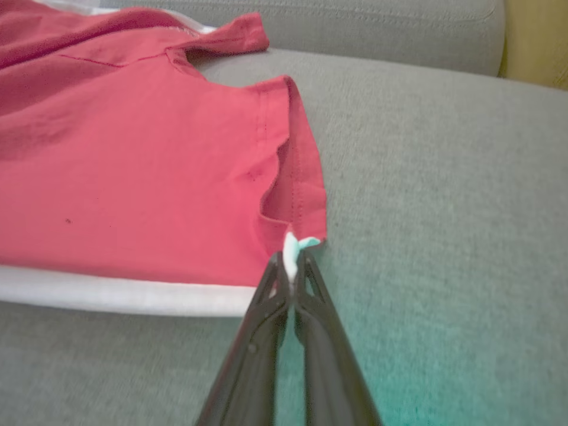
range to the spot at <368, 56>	0.353 m
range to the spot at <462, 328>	0.108 m
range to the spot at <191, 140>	0.160 m
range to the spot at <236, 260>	0.119 m
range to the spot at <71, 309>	0.122 m
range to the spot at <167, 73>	0.193 m
